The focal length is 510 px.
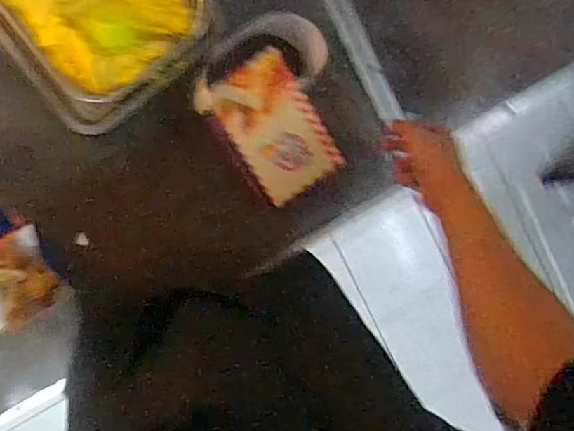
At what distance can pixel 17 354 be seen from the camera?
609 mm

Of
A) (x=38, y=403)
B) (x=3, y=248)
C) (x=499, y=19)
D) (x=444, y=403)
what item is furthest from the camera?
(x=499, y=19)

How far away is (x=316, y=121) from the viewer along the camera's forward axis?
69.4 centimetres

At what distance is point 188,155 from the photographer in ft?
2.22

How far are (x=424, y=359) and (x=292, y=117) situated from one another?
32.7cm

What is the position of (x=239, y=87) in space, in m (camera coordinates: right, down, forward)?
(-0.067, -0.164, 0.668)

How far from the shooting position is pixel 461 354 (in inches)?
20.88

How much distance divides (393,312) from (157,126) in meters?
0.37

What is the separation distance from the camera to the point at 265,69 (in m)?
0.67

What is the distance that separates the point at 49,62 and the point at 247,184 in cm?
30.2

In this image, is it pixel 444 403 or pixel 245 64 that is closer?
pixel 444 403

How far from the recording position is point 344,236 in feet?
2.18

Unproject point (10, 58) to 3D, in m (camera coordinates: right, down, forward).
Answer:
(-0.357, -0.204, 0.605)

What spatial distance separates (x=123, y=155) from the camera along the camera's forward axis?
662mm

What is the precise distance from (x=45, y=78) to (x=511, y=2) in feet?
2.22

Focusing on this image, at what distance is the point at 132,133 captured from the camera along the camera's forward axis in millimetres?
659

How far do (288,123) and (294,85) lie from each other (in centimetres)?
4.8

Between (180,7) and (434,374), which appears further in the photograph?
(180,7)

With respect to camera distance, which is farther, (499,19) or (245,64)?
(499,19)

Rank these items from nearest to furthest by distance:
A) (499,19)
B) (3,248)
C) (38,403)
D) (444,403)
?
(444,403) → (3,248) → (38,403) → (499,19)

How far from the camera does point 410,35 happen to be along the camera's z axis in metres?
0.79

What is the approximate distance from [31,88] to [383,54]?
0.50 meters

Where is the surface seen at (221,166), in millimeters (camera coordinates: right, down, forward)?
(-92, -65, 680)
